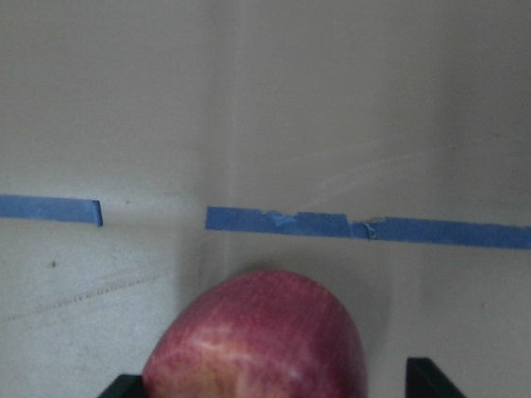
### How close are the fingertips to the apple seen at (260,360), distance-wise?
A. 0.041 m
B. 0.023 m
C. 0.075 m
B.

